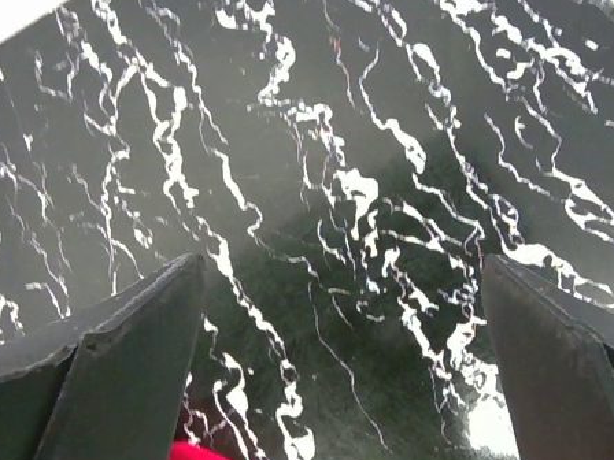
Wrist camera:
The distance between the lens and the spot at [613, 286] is 36.6 cm.
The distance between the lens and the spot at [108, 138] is 50.7 cm.
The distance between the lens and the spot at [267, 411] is 41.1 cm.
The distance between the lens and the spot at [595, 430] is 8.2 cm.
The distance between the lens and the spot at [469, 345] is 38.3 cm.
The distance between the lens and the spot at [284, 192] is 44.8 cm.
